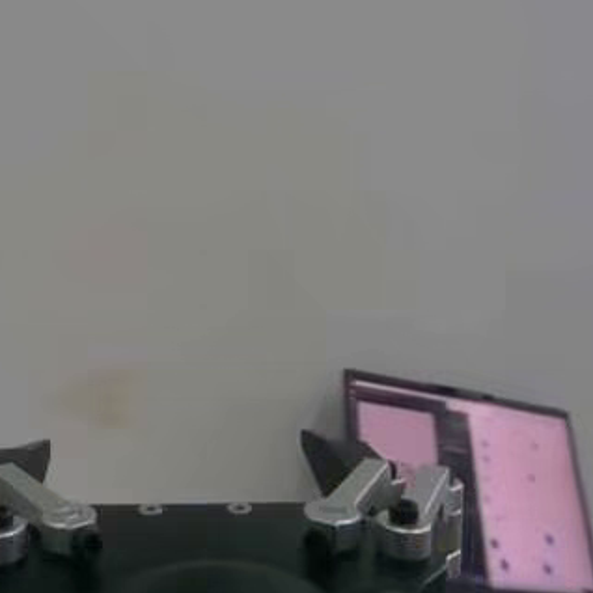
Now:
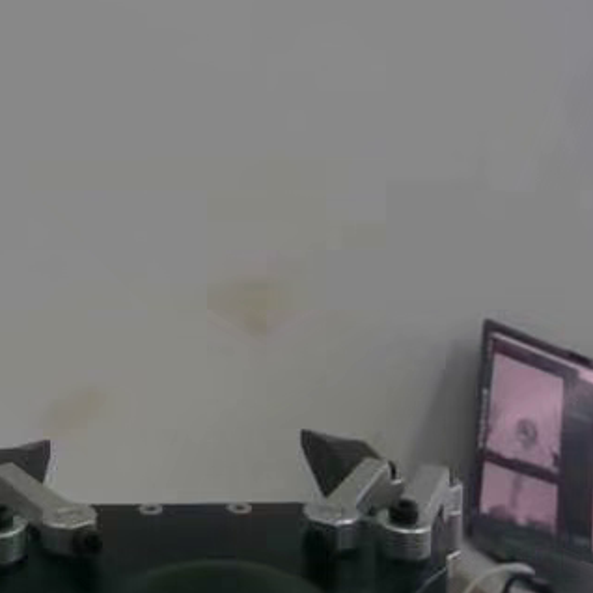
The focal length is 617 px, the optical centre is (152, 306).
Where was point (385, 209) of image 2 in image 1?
[225, 276]
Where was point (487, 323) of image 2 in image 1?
[346, 373]
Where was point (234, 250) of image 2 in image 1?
[75, 344]
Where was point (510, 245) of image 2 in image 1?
[357, 289]
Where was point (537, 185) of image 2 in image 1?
[372, 227]
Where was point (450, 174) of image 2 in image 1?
[284, 231]
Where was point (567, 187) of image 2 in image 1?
[401, 224]
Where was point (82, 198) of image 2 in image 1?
out of view
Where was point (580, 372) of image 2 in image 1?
[448, 403]
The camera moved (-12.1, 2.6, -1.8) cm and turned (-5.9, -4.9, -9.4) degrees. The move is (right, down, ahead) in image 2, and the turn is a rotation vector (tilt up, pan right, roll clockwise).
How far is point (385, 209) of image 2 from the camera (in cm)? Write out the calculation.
Match in image 1: (225, 276)
Lens distortion: small
Without the rotation = (225, 276) rotated by (5.9, 4.9, 9.4) degrees = (289, 228)
Parallax in x = 289 − 385 = -96 px
Pixels from centre = 289 − 152 = 137 px
Depth = (focal length × move right − pixels from centre × move ahead) ÷ parallax = (617 × (-12.1) − 137 × (-1.8)) ÷ (-96) = (-7465.7 − (-246.6)) ÷ (-96) = -7219.1 ÷ (-96) = 75.2 cm
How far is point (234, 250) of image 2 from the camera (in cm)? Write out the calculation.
Match in image 1: (75, 344)
Lens distortion: small
Without the rotation = (75, 344) rotated by (5.9, 4.9, 9.4) degrees = (128, 272)
Parallax in x = 128 − 234 = -106 px
Pixels from centre = 128 − 152 = -24 px
Depth = (focal length × move right − pixels from centre × move ahead) ÷ parallax = (617 × (-12.1) − (-24) × (-1.8)) ÷ (-106) = (-7465.7 − 43.2) ÷ (-106) = -7508.9 ÷ (-106) = 70.8 cm
